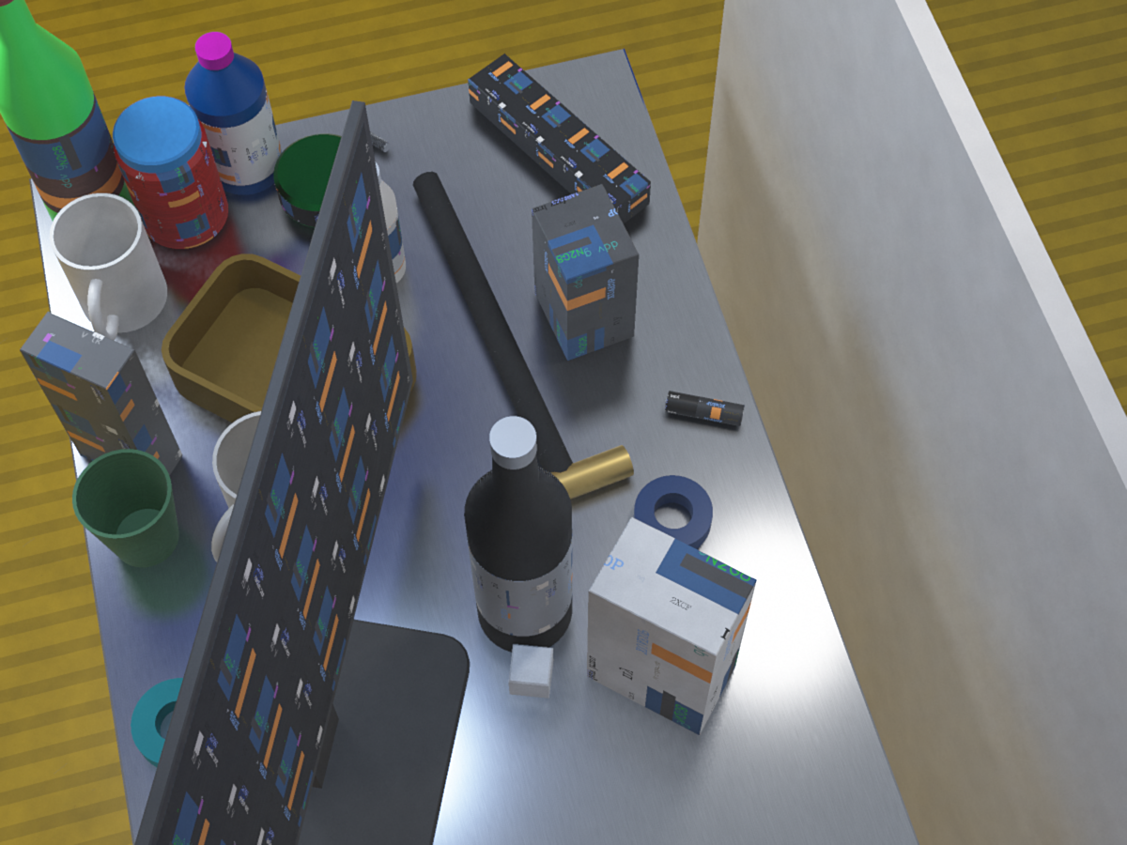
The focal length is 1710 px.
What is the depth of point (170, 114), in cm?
143.5
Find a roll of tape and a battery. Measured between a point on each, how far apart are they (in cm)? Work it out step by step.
Roll of tape: pixel (682, 496), depth ≈ 139.0 cm
Battery: pixel (704, 407), depth ≈ 142.7 cm
Gap in the image plane ≈ 7.5 cm
Depth gap = 142.7 − 139.0 = 3.7 cm
Distance = √(gap in the image plane² + depth gap²) = √(7.5² + 3.7²) = 8.4 cm
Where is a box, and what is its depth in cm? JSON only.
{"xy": [99, 391], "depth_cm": 126.9}
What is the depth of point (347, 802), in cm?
128.1
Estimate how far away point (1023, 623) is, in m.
1.242
